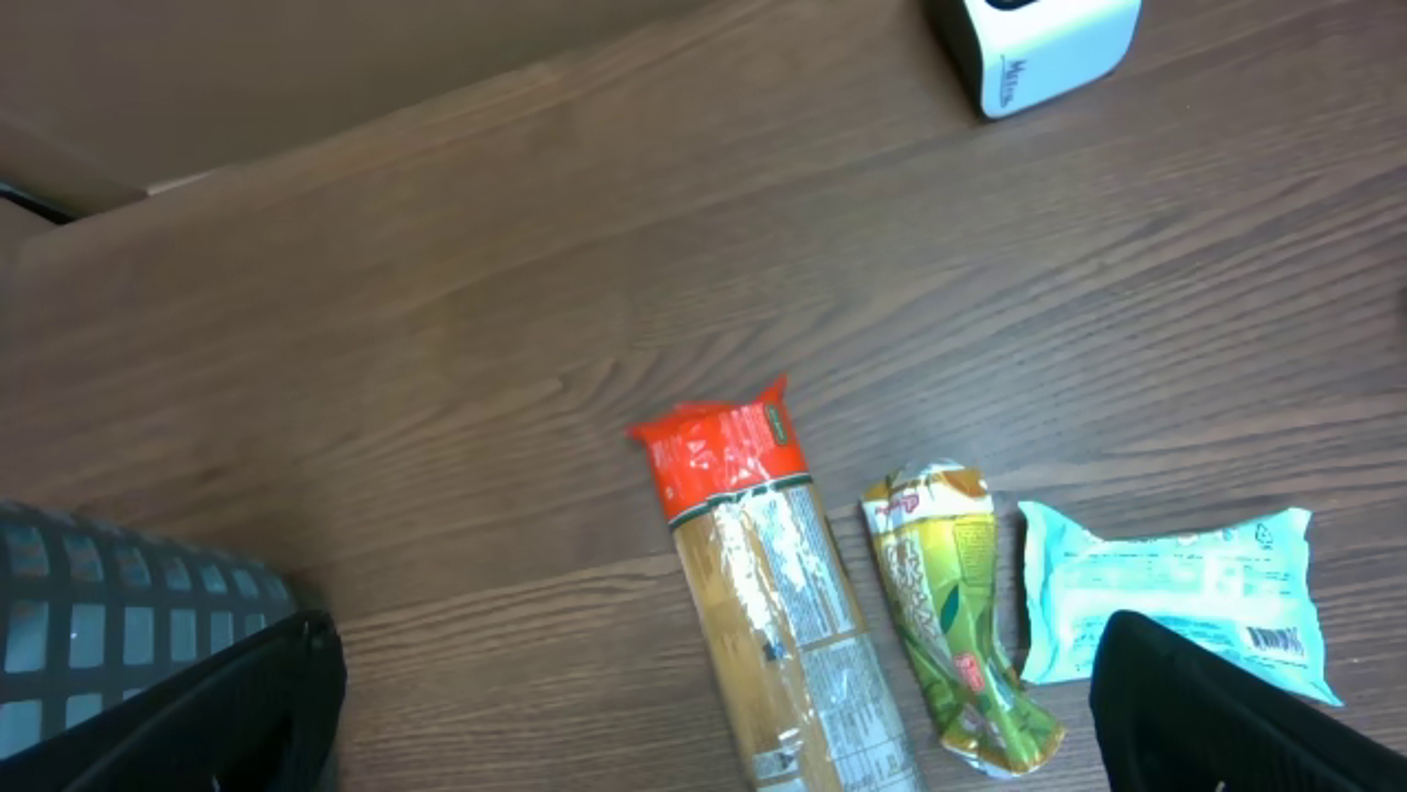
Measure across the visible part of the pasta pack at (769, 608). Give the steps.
Real span ≈ 7.8 cm
Edges: (701, 631), (847, 582)
Span in pixels = sqrt((847 - 701)^2 + (631 - 582)^2) = 154 px
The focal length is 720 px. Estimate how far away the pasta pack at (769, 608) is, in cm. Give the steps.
Distance = focal length * real span / span in pixels = 720 * 7.8 / 154 = 36.5 cm
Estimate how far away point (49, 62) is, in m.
0.514
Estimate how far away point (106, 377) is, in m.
0.550
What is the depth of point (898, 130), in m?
0.457
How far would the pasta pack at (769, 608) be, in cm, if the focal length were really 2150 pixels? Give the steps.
Distance = focal length * real span / span in pixels = 2150 * 7.8 / 154 = 108.9 cm
